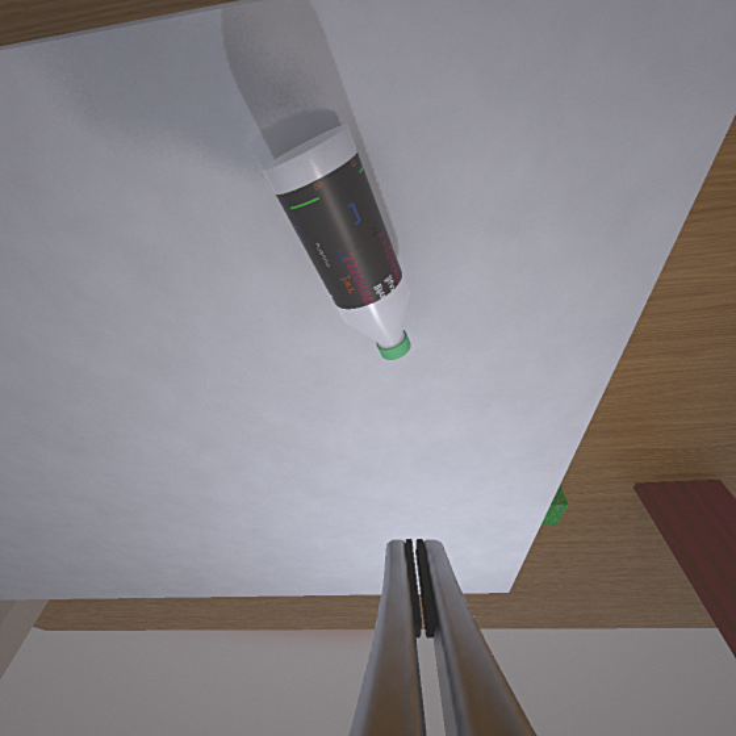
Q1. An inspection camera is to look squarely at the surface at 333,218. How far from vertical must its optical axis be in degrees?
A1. ~9°

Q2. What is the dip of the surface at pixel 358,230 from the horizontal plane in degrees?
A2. ~32°

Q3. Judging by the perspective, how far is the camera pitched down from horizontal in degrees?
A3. ~48°

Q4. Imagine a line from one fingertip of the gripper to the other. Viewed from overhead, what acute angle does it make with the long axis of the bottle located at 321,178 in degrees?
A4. ~69°

